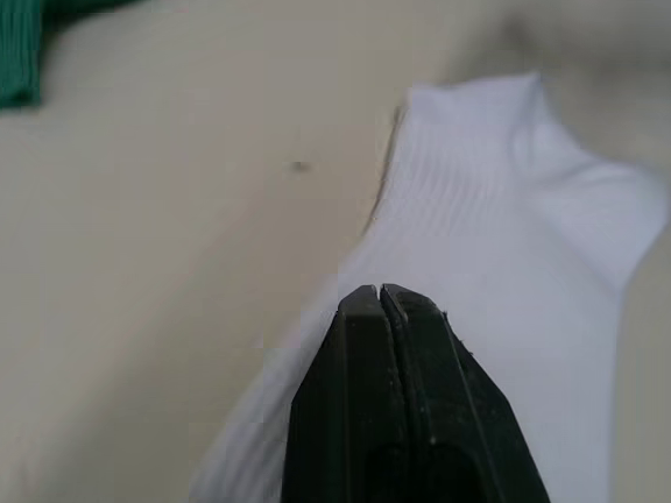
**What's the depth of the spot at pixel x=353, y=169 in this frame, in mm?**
158 millimeters

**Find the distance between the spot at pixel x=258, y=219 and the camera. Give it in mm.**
139 millimeters

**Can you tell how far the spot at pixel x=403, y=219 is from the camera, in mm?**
139 millimeters

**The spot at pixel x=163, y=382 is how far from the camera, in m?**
0.105 meters

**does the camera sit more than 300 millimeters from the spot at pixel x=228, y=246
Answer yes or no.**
No

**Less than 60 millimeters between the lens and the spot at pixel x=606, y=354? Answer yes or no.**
No

